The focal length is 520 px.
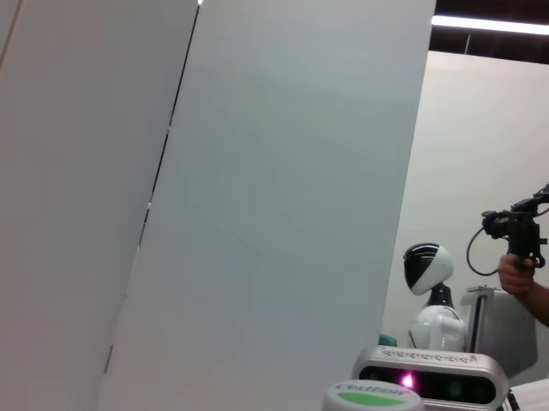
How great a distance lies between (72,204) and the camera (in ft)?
2.02

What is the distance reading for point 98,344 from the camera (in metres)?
0.76

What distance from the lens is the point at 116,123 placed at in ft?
2.23

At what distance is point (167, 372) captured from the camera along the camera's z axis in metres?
0.79

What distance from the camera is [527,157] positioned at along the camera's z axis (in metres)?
2.56

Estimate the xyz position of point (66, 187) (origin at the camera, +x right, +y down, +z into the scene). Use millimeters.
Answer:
(-229, -23, 598)

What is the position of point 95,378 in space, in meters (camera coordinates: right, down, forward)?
(-0.253, 0.252, 0.773)

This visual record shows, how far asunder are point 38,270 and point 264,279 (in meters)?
0.33

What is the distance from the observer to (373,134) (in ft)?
2.68

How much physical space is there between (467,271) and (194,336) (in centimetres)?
203.2

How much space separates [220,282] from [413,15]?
52.2 centimetres

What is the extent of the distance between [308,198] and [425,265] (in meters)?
1.37

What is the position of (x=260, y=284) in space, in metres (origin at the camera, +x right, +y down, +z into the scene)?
(-0.012, 0.118, 0.795)

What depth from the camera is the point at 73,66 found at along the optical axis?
565 millimetres

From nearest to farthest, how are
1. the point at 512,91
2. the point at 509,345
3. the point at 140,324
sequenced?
the point at 140,324 < the point at 509,345 < the point at 512,91

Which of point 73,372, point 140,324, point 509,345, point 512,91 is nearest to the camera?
point 73,372

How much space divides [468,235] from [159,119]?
2.07 metres

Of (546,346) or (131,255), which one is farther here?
(546,346)

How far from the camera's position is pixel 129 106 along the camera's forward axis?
2.317ft

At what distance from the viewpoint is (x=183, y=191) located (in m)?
0.83

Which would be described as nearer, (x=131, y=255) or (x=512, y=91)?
(x=131, y=255)

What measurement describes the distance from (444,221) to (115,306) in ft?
6.79

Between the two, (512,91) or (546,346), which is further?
(512,91)
